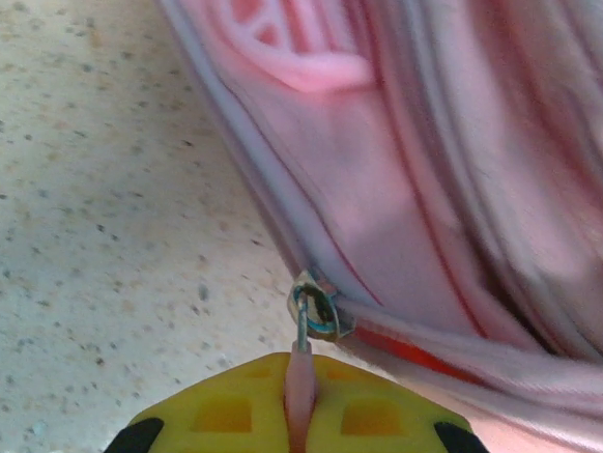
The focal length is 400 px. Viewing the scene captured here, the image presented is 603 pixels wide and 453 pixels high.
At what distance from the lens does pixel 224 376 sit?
7.7 centimetres

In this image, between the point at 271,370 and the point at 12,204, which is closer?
the point at 271,370

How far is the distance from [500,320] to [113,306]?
0.387 ft

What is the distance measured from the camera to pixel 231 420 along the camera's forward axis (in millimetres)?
71

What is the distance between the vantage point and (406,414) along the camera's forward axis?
6.5 cm

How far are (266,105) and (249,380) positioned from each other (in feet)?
0.246

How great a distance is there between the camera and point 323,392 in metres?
0.072

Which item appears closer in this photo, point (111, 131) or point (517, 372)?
point (517, 372)

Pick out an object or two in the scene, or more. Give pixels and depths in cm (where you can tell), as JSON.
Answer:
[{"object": "metal slider", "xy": [313, 311]}, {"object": "speckled table", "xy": [84, 189], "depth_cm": 12.9}]

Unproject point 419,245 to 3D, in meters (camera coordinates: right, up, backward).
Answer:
(0.031, -0.005, -0.107)

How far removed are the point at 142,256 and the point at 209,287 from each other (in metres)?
0.026

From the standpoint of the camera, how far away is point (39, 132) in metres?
0.124

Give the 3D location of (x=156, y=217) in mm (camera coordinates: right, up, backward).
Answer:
(-50, 3, -137)

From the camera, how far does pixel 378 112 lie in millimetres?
117

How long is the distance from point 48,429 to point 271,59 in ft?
0.456

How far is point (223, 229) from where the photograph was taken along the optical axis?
0.478ft

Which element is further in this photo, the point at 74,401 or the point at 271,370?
the point at 74,401

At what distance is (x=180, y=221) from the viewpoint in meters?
0.140
